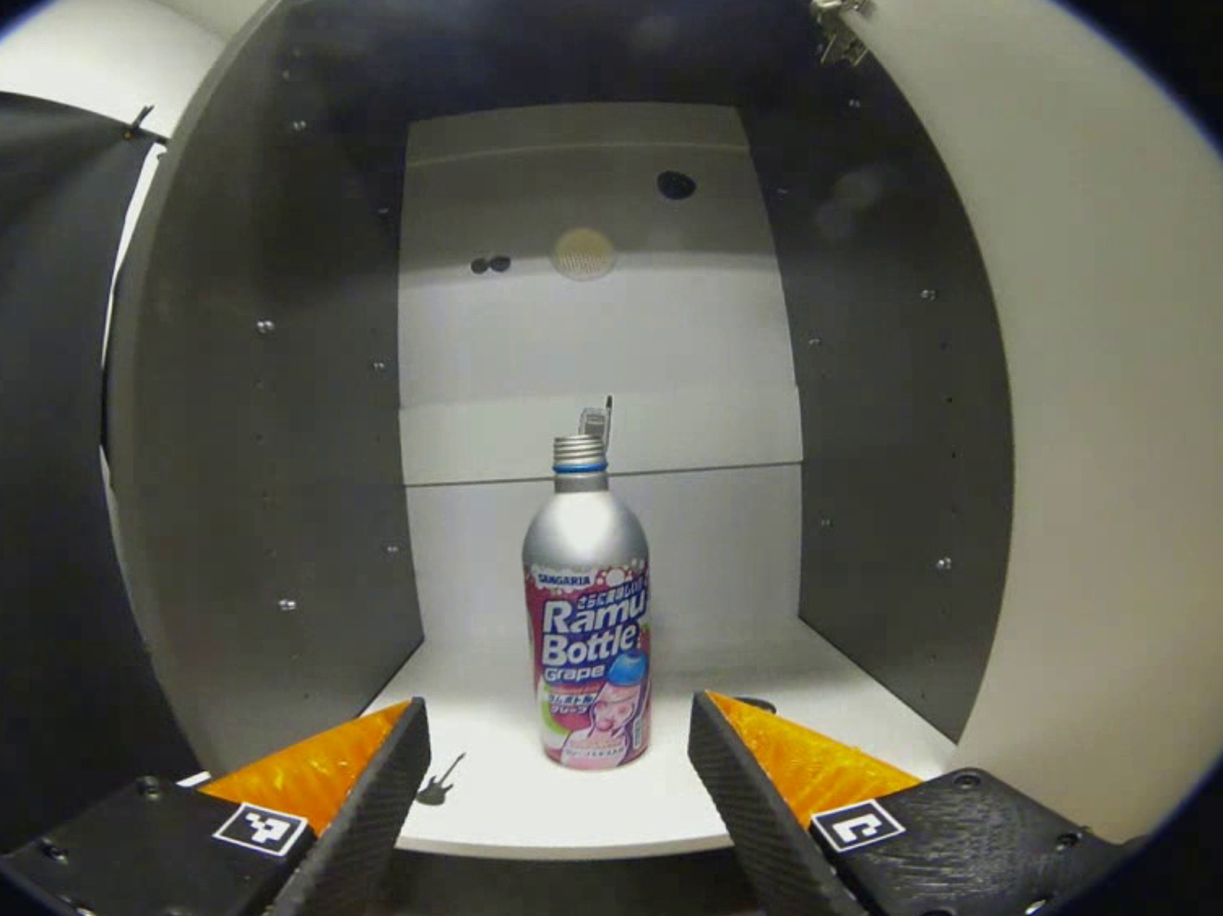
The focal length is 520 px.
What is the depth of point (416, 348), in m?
0.399
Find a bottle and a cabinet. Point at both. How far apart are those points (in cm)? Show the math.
Bottle: at (587, 616), depth ≈ 21.6 cm
Cabinet: at (265, 374), depth ≈ 21.9 cm
Gap across the image ≈ 20.1 cm
Depth gap = 21.9 - 21.6 = 0.3 cm
Distance = sqrt(gap across the image^2 + depth gap^2) = sqrt(20.1^2 + 0.3^2) = 20.1 cm
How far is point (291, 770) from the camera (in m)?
0.088
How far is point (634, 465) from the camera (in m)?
0.394
